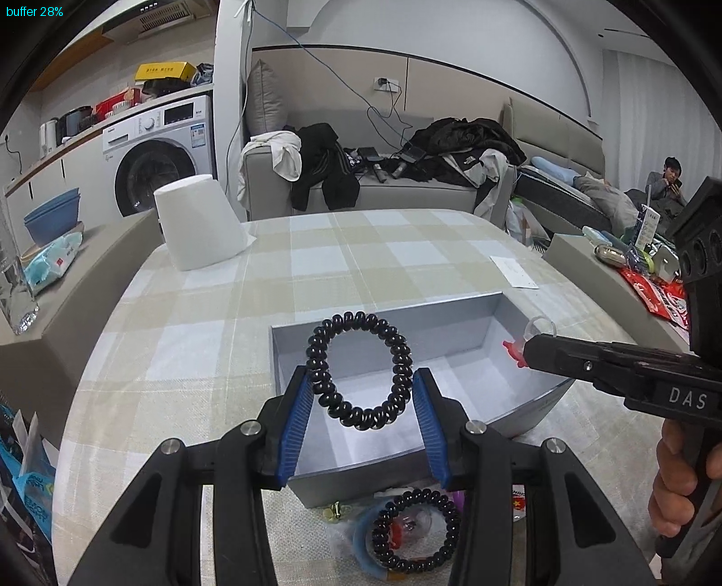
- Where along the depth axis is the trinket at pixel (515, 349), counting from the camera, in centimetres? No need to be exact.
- Looks like 14 cm.
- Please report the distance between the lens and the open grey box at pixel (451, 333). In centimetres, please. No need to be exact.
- About 22 cm from the camera.
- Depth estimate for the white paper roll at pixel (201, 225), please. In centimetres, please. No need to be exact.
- The camera is 32 cm from the white paper roll at pixel (201, 225).
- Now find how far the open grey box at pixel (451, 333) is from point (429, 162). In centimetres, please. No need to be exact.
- About 130 cm, straight-line.
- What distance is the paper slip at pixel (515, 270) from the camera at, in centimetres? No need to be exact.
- About 38 cm from the camera.
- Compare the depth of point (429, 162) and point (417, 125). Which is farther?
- Point (417, 125) is further away.
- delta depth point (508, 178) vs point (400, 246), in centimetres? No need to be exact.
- Looks like 78 cm.
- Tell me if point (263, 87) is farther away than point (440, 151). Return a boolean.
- false
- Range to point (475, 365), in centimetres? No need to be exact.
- Close to 22 cm.
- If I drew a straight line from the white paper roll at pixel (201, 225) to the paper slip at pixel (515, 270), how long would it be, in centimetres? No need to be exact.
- My estimate is 46 cm.
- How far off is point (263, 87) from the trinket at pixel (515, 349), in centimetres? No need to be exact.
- My estimate is 144 cm.
